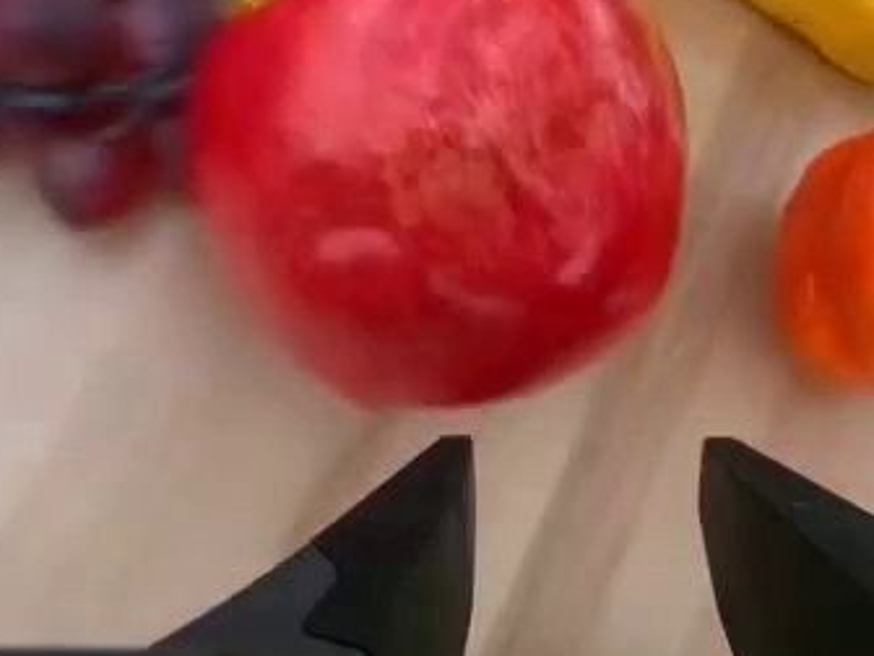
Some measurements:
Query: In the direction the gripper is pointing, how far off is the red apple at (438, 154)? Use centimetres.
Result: 1.1 cm
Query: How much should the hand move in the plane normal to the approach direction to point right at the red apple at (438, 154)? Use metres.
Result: left: 0.019 m; up: 0.040 m
